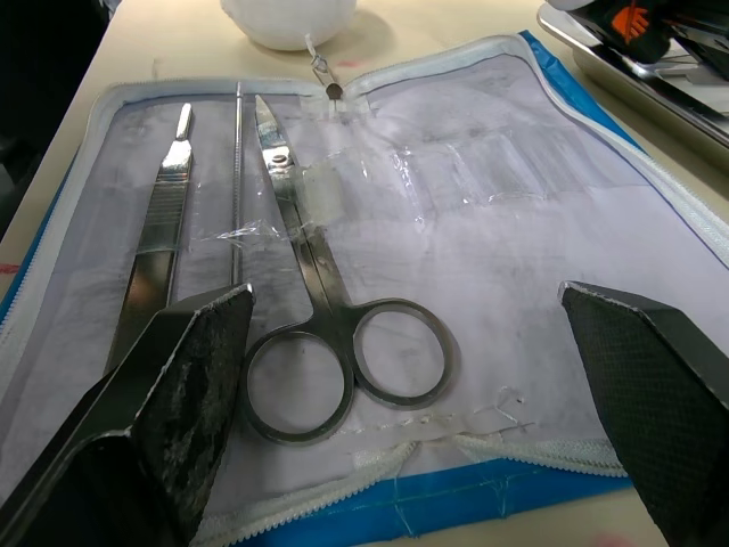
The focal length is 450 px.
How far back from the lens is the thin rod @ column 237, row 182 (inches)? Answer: 5
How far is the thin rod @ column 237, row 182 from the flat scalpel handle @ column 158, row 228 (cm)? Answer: 3
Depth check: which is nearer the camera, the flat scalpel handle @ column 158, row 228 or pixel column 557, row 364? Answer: pixel column 557, row 364
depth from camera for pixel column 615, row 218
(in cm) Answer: 12
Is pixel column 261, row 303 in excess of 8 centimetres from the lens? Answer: yes
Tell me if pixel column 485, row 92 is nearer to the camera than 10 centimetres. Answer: no
